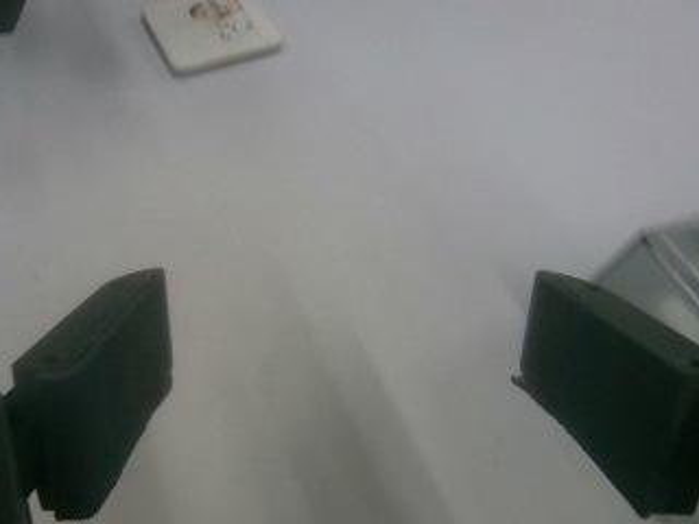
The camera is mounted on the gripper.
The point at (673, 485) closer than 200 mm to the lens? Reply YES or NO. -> YES
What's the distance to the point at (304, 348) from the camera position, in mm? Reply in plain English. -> Relative to the camera, the point at (304, 348) sits at a depth of 160 mm.
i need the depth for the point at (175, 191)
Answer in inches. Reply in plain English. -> The distance from the camera to the point at (175, 191) is 7.4 in.
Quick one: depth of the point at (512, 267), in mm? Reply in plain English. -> The range from the camera to the point at (512, 267) is 188 mm.
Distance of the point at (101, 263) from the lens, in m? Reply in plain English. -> The point at (101, 263) appears at a camera distance of 0.167 m.
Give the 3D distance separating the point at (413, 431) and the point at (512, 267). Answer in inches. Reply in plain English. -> The estimated distance from the point at (512, 267) to the point at (413, 431) is 3.0 in.
